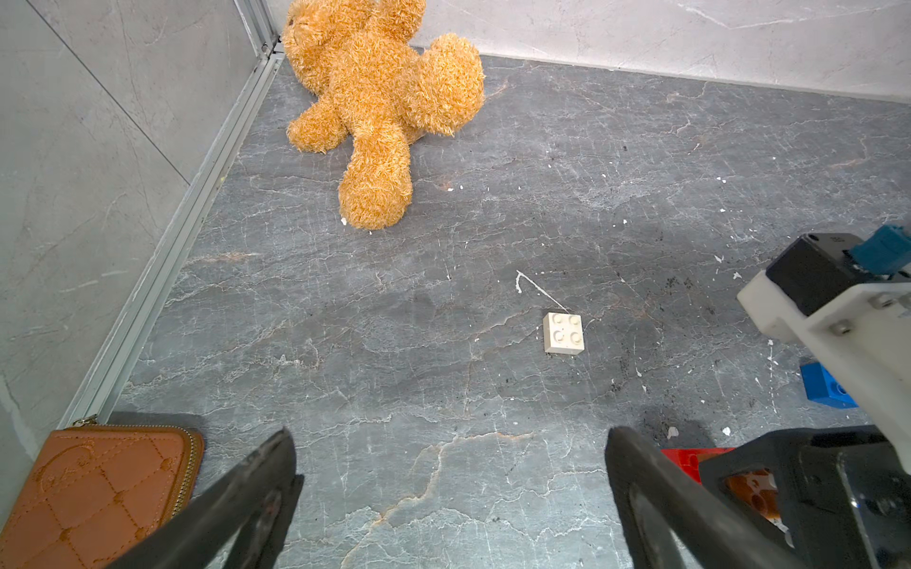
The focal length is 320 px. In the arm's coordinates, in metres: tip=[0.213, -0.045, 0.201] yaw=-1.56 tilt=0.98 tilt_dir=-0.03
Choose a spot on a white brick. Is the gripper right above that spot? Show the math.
White brick: pixel (563, 333)
Where the gripper would land: (440, 459)
Error right in the picture ≈ 0.113 m
Error up in the picture ≈ 0.096 m
Picture right, in the arm's axes = (cos(yaw), sin(yaw)) = (cos(-1.56), sin(-1.56)) = (0.011, -1.000)
Picture up, in the arm's axes = (-sin(yaw), cos(yaw)) = (1.000, 0.011)
Move = error right * picture right + error up * picture up = 0.113 * (0.011, -1.000) + 0.096 * (1.000, 0.011) = (0.097, -0.112) m
New position = tip + move = (0.213, -0.045) + (0.097, -0.112) = (0.310, -0.157) m
Length of the move = sqrt(0.097^2 + (-0.112)^2) = 0.148 m
Lined up (within 0.02 m)? 0.148 >= 0.02, so no
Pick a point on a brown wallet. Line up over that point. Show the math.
Brown wallet: pixel (94, 492)
Where the gripper would land: (440, 459)
Error right in the picture ≈ -0.233 m
Error up in the picture ≈ -0.018 m
Picture right, in the arm's axes = (cos(yaw), sin(yaw)) = (cos(-1.56), sin(-1.56)) = (0.011, -1.000)
Picture up, in the arm's axes = (-sin(yaw), cos(yaw)) = (1.000, 0.011)
Move = error right * picture right + error up * picture up = -0.233 * (0.011, -1.000) + (-0.018) * (1.000, 0.011) = (-0.021, 0.233) m
New position = tip + move = (0.213, -0.045) + (-0.021, 0.233) = (0.192, 0.188) m
Length of the move = sqrt((-0.021)^2 + 0.233^2) = 0.234 m
Already lined up (within 0.02 m)? 0.234 >= 0.02, so no
